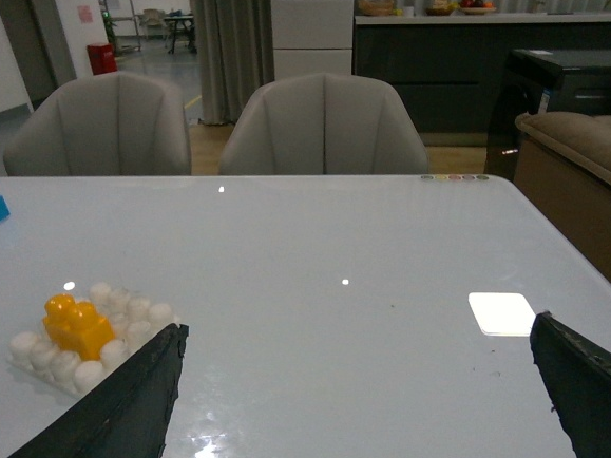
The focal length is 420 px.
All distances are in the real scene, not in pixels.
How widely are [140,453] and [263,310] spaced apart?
0.435 meters

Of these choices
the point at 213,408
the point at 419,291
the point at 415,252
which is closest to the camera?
the point at 213,408

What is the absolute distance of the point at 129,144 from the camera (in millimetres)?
1013

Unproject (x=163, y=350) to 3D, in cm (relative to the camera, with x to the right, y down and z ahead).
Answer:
(-3.0, 2.6, 8.7)

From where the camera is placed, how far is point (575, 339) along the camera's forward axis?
8.5cm

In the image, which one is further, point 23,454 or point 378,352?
point 378,352

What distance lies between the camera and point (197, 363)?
43.3 centimetres

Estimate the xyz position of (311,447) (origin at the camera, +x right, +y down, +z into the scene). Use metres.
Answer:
(0.005, 0.186, 0.352)

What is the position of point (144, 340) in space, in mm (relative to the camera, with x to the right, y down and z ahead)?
(-166, 115, 430)

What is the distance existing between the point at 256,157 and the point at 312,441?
0.706m

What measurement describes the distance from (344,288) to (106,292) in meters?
0.291

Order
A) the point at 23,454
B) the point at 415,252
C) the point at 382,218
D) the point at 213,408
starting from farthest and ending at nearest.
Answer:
the point at 382,218 → the point at 415,252 → the point at 213,408 → the point at 23,454

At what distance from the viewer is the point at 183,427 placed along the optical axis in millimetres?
367

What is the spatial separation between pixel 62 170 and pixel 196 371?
2.743 ft

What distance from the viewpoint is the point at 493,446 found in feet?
1.147

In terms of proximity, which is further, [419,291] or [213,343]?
[419,291]

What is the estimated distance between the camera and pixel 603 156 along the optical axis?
1.174 meters

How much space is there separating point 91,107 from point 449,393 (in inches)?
39.97

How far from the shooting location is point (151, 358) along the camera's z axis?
8.4 cm

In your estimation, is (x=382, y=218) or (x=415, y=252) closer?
(x=415, y=252)

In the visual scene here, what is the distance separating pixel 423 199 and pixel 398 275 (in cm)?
26.1

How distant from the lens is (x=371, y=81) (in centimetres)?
101.3

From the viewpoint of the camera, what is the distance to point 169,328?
0.316ft
